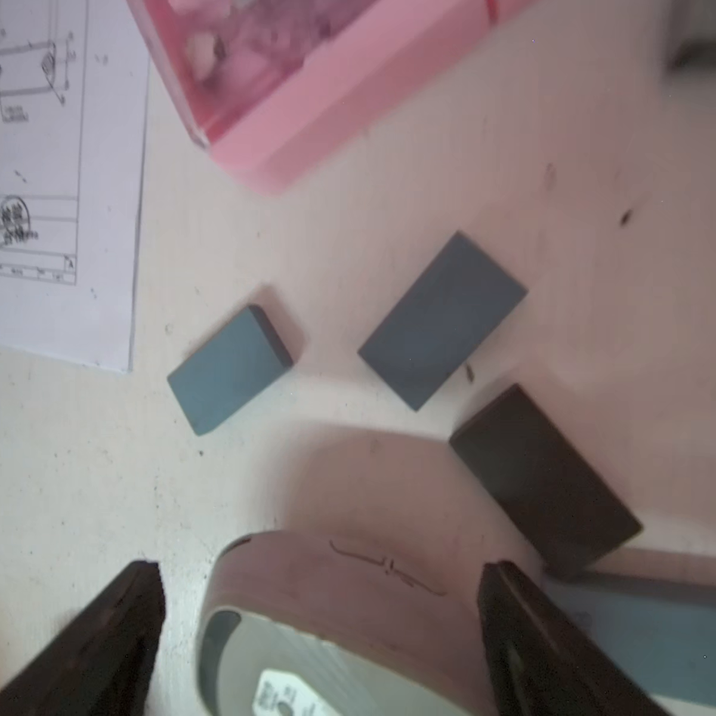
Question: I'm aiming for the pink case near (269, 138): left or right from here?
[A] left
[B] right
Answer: A

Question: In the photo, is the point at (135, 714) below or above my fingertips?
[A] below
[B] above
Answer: A

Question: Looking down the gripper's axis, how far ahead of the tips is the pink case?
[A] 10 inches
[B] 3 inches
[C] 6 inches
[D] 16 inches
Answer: B

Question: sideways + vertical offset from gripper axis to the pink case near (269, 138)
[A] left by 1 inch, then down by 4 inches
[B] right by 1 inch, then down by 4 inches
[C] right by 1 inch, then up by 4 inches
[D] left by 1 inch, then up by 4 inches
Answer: D

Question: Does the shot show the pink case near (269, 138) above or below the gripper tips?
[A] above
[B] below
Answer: A

